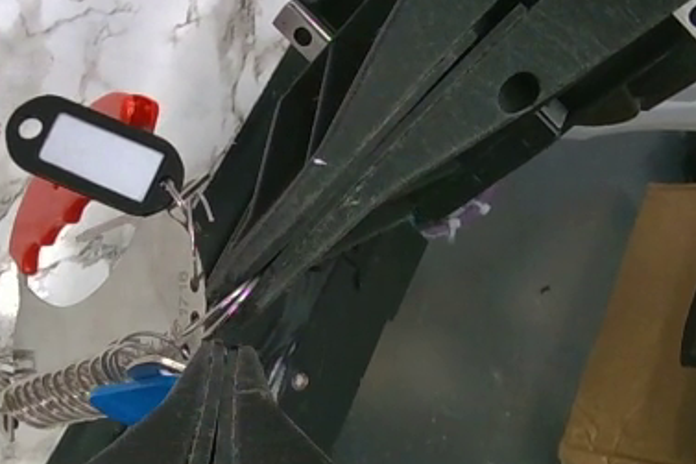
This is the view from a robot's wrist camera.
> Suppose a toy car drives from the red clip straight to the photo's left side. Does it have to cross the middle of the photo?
no
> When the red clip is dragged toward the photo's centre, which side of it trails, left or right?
left
